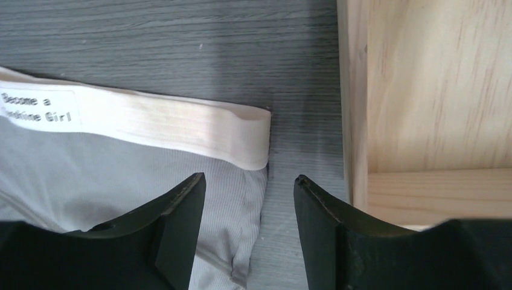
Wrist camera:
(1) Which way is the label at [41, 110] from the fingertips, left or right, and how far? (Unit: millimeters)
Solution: Left: 142mm
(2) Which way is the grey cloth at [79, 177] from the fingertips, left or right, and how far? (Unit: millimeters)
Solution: Left: 146mm
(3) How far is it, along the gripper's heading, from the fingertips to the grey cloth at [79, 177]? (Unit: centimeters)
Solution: About 4.2cm
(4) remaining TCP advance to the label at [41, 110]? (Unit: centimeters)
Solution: About 5.3cm
